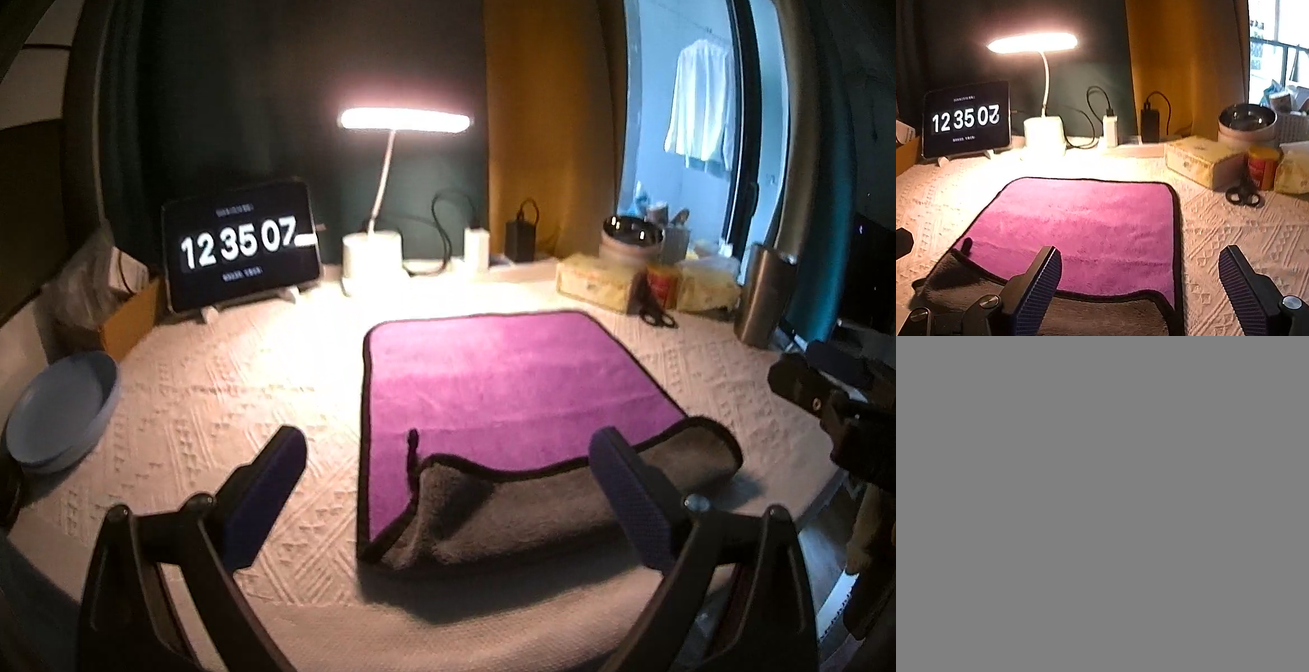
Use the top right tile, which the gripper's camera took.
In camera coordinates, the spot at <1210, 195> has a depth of 40.0 centimeters.
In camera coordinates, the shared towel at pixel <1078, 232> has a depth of 34.2 centimeters.
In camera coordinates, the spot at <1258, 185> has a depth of 39.8 centimeters.
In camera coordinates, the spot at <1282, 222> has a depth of 31.2 centimeters.
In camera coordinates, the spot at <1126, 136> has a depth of 61.4 centimeters.
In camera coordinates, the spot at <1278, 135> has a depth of 45.0 centimeters.
